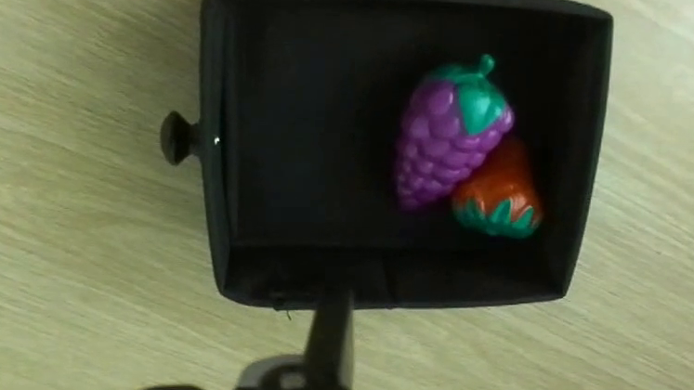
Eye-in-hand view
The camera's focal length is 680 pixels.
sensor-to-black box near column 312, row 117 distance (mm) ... 338
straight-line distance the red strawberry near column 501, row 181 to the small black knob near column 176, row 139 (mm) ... 148
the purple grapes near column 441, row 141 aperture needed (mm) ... 57
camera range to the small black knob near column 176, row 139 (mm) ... 301
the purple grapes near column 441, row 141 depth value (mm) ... 305
